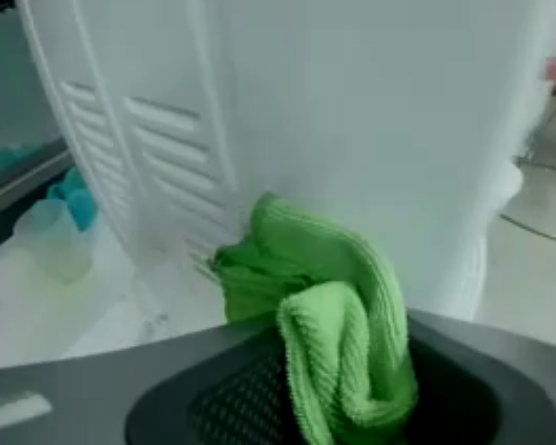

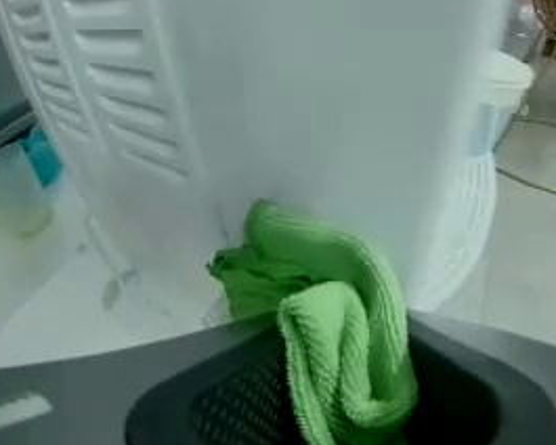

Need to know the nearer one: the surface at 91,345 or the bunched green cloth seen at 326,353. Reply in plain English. Of the surface at 91,345 and the bunched green cloth seen at 326,353, the camera is closer to the bunched green cloth seen at 326,353.
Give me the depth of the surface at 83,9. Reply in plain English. The range from the camera to the surface at 83,9 is 9.5 centimetres.
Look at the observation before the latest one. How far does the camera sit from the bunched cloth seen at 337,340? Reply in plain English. The estimated depth of the bunched cloth seen at 337,340 from the camera is 8.8 centimetres.
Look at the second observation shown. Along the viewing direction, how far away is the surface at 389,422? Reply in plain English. The camera is separated from the surface at 389,422 by 8.1 centimetres.
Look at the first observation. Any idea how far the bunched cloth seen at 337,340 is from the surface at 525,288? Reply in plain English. Measured point to point, the bunched cloth seen at 337,340 and the surface at 525,288 are 90.1 centimetres apart.
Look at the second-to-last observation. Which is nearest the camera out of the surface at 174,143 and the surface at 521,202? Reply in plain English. For the surface at 174,143 versus the surface at 521,202, closer to the camera is the surface at 174,143.
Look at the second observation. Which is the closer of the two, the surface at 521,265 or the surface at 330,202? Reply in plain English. From the camera's viewpoint, the closer of the surface at 521,265 and the surface at 330,202 is the surface at 330,202.
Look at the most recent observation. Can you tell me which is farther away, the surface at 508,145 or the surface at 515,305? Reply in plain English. Seen from the camera, of the surface at 508,145 and the surface at 515,305 the further one is the surface at 508,145.
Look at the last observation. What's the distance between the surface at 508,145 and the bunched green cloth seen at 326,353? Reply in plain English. The bunched green cloth seen at 326,353 lies at a distance from the surface at 508,145 of about 115.4 centimetres.
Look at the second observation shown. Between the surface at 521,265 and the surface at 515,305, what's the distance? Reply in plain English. Straight-line distance, the surface at 521,265 to the surface at 515,305: 11.4 centimetres.
